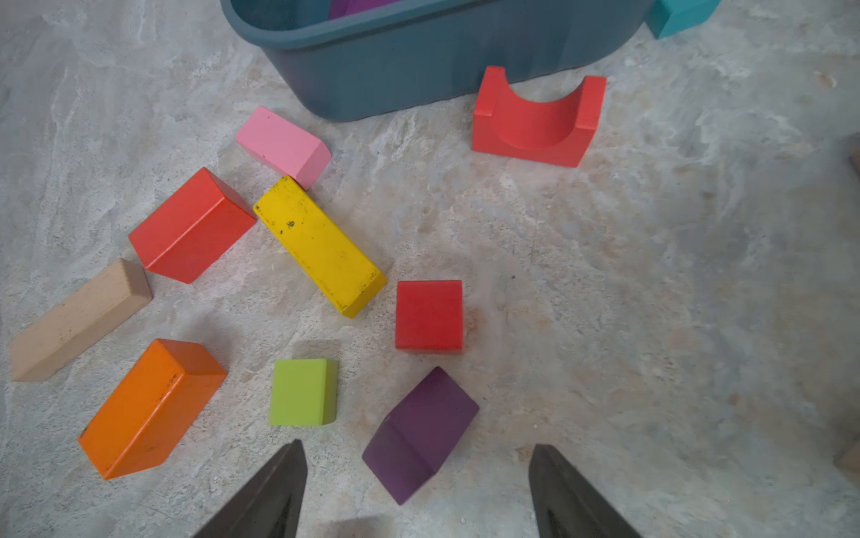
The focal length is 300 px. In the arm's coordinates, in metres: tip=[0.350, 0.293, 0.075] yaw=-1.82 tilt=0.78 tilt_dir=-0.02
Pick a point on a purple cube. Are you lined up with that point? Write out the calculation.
Purple cube: at (392, 460)
Going straight down, the gripper lands at: (441, 431)
Offset right in the image: about -0.021 m
Offset up in the image: about -0.011 m
Image right, in the arm's axes = (cos(yaw), sin(yaw)) = (cos(-1.82), sin(-1.82)) = (-0.247, -0.969)
Image up, in the arm's axes = (-sin(yaw), cos(yaw)) = (0.969, -0.247)
Move = offset right * image right + offset up * image up = -0.021 * (-0.247, -0.969) + (-0.011) * (0.969, -0.247) = (-0.005, 0.023) m
Target = tip + move = (0.350, 0.293) + (-0.005, 0.023) = (0.345, 0.316) m
Length of the move = sqrt((-0.005)^2 + 0.023^2) = 0.024 m
Lined up (within 0.02 m)? 0.024 >= 0.02, so no
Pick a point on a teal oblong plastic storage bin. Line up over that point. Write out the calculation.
Teal oblong plastic storage bin: at (401, 54)
Going straight down, the gripper lands at: (441, 431)
Offset right in the image: about -0.015 m
Offset up in the image: about 0.174 m
Image right, in the arm's axes = (cos(yaw), sin(yaw)) = (cos(-1.82), sin(-1.82)) = (-0.247, -0.969)
Image up, in the arm's axes = (-sin(yaw), cos(yaw)) = (0.969, -0.247)
Move = offset right * image right + offset up * image up = -0.015 * (-0.247, -0.969) + 0.174 * (0.969, -0.247) = (0.172, -0.028) m
Target = tip + move = (0.350, 0.293) + (0.172, -0.028) = (0.522, 0.265) m
Length of the move = sqrt(0.172^2 + (-0.028)^2) = 0.174 m
Already lined up (within 0.02 m)? 0.174 >= 0.02, so no
